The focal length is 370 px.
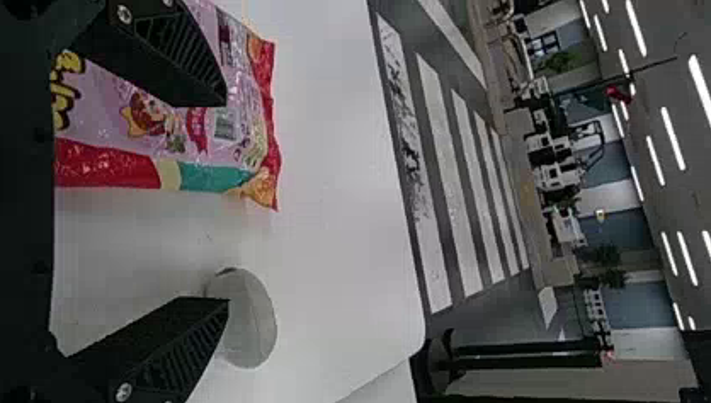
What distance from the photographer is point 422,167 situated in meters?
2.887

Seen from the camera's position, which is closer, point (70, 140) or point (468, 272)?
point (70, 140)

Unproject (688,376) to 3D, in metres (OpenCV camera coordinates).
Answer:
(1.792, 0.946, 1.947)

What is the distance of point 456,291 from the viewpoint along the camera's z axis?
2878 mm

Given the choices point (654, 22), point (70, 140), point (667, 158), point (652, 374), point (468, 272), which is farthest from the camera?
point (667, 158)

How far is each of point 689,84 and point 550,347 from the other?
17.975ft

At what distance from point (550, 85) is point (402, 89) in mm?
13006

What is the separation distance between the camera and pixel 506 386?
7.276 feet

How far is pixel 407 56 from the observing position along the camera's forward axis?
318.6 centimetres

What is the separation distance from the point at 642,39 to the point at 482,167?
17.090 feet

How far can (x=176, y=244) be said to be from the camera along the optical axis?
0.280 metres

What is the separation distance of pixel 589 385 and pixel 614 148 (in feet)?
44.299

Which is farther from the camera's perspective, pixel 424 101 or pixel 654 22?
pixel 654 22

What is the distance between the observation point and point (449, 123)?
3.855m

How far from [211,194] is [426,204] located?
2.521 meters

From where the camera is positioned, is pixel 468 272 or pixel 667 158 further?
pixel 667 158

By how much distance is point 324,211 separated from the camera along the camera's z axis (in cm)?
43.8

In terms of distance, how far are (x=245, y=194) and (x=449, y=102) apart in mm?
4045

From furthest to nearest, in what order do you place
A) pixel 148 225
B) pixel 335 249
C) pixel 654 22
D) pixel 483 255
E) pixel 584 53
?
pixel 584 53, pixel 654 22, pixel 483 255, pixel 335 249, pixel 148 225

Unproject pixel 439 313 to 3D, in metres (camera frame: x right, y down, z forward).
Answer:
(0.577, 0.770, 2.517)

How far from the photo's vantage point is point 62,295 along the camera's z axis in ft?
0.708

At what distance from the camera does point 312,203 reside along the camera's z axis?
0.423 metres

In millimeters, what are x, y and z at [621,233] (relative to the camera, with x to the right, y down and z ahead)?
(9199, 1120, 12481)
